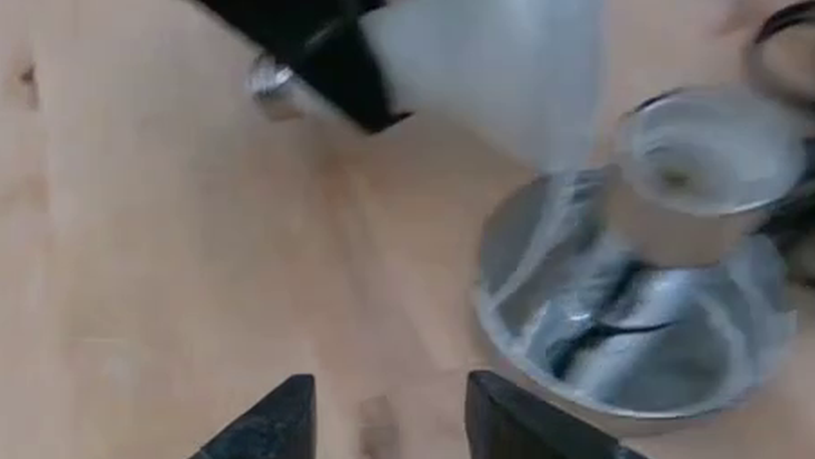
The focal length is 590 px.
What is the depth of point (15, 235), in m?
0.246
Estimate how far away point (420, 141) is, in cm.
25.2
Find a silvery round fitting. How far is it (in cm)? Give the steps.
Pixel: (711, 152)
Edge pixels: (639, 110), (756, 228)
Apparent size = sqrt((756 - 639)^2 + (228 - 110)^2) = 166 px
True size: about 4.1 cm
Distance from the camera = focal length * true size / apparent size = 590 * 4.1 / 166 = 14.6 cm
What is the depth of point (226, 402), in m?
0.201
